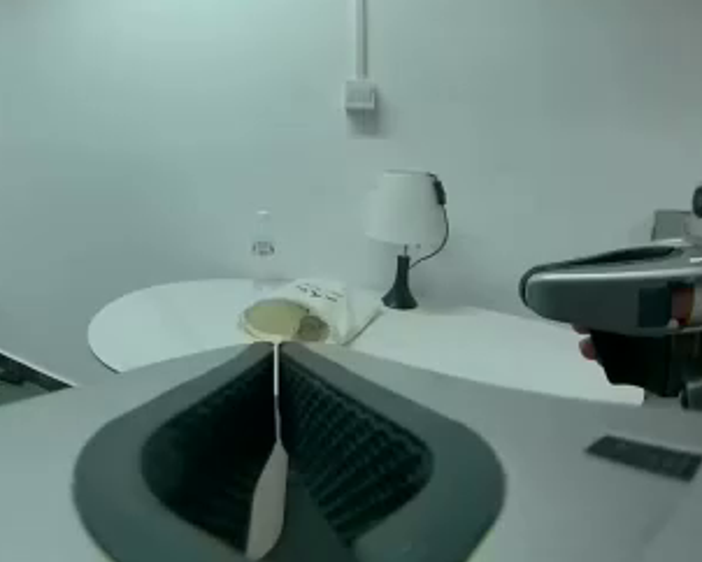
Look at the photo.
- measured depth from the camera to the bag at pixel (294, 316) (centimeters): 75.6
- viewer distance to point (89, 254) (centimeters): 110.9
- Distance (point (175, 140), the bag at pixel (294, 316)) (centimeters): 72.1
